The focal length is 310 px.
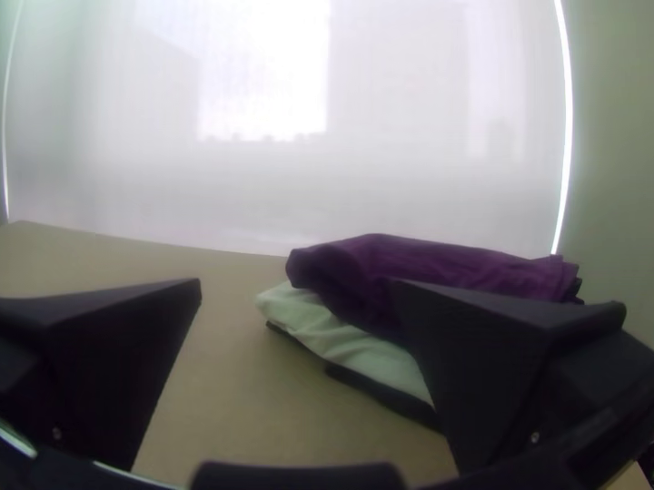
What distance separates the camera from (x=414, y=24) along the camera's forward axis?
536 millimetres

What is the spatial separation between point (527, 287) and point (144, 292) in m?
0.263

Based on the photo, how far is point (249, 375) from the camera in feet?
0.890

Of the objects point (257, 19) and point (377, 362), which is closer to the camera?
point (377, 362)

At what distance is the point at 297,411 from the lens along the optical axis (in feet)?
0.771

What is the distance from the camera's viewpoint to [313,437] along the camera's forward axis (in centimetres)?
20.8

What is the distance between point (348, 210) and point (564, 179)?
57.8 centimetres

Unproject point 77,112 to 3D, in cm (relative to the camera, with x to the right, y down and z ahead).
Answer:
(-71.0, -35.9, 61.8)

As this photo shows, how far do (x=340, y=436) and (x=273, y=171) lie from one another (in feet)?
1.816

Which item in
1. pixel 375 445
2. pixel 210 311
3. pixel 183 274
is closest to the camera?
pixel 375 445

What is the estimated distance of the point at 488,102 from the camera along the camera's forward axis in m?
0.581

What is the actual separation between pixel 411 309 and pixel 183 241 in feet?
2.370

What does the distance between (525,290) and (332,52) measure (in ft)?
1.918

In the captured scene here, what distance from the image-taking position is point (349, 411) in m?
0.238

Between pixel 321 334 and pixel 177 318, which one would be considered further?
pixel 321 334

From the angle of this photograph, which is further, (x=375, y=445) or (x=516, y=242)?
(x=516, y=242)

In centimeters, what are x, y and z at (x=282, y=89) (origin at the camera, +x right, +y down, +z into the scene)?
(-9.2, -32.8, 59.7)

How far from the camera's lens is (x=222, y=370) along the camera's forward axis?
27.2cm

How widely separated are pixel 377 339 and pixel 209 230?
0.550m

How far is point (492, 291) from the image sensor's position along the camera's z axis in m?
0.232

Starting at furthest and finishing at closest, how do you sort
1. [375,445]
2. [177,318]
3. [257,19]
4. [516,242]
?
[516,242]
[257,19]
[375,445]
[177,318]

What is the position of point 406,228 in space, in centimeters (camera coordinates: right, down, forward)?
(17.6, -3.5, 67.5)

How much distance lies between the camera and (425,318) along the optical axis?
0.089 meters
